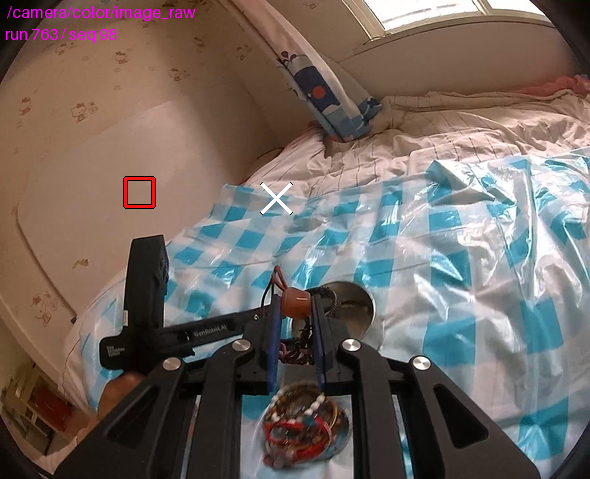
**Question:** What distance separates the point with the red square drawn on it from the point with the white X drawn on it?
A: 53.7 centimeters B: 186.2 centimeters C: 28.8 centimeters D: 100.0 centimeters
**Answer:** A

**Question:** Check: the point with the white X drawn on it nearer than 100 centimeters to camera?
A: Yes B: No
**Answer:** A

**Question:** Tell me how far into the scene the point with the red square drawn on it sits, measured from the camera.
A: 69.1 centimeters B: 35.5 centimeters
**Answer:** A

